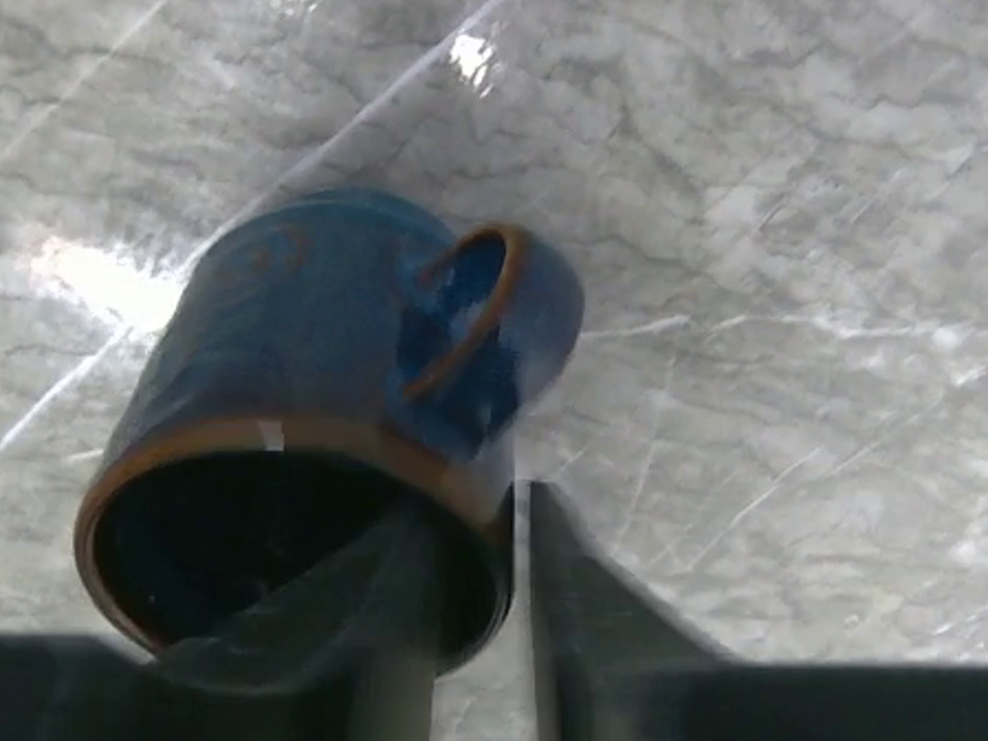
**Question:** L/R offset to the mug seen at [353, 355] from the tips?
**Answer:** 1.9 cm to the left

